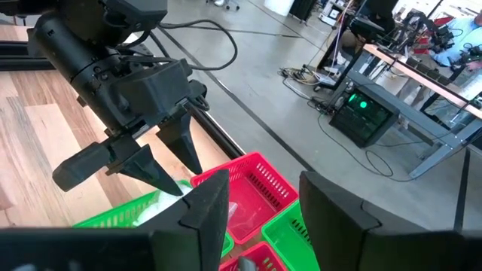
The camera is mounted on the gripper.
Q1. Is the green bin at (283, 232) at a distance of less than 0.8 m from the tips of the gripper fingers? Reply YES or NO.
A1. YES

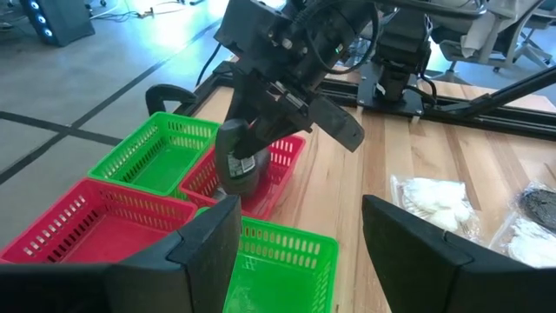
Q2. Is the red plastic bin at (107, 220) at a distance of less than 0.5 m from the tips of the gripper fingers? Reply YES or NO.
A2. YES

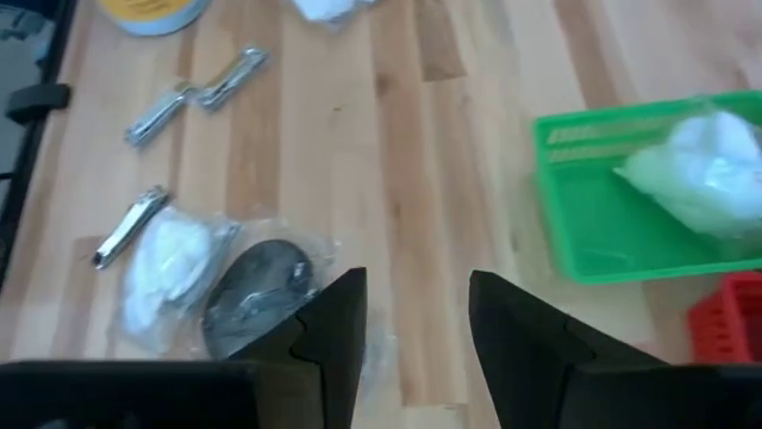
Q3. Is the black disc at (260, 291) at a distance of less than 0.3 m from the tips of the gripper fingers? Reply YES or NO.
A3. YES

